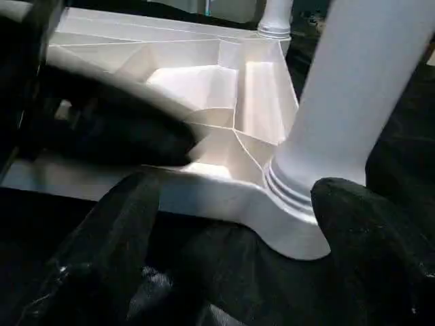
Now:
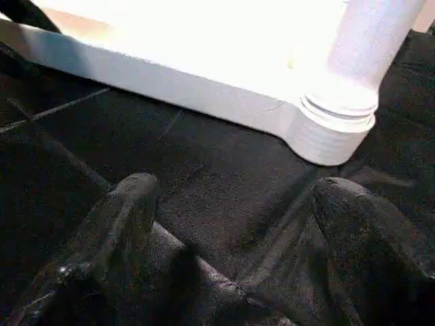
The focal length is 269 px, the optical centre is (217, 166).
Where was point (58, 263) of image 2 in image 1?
on the gripper
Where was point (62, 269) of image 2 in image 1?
on the gripper
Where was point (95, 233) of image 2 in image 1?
on the gripper
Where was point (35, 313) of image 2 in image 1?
on the gripper
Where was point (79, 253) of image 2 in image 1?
on the gripper
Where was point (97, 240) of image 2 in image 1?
on the gripper
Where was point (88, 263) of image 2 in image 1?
on the gripper
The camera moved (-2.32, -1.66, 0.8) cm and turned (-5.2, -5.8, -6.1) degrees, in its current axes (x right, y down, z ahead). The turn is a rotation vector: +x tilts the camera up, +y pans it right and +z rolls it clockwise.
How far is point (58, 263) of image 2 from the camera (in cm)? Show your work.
Same point in image 1: it moves with the camera, so can't triangulate
Estimated depth ≈ 5.6 cm
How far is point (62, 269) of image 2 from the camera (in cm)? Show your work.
Same point in image 1: it moves with the camera, so can't triangulate
Estimated depth ≈ 5.5 cm
